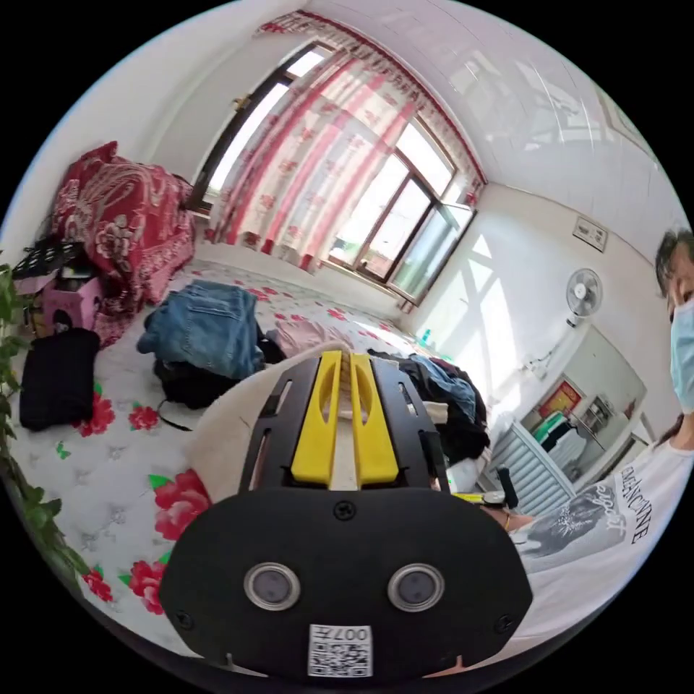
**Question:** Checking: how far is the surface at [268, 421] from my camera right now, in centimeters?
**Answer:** Looks like 7.6 cm.

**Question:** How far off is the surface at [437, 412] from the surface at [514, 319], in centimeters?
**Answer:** I get 189.6 cm.

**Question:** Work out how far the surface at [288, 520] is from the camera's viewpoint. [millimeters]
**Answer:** About 42 mm.

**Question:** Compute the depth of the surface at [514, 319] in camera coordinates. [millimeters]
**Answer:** 1926 mm or so.

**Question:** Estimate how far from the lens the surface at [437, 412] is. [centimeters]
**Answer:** The depth is 101.9 cm.

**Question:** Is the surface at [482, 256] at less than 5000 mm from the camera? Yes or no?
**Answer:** Yes.

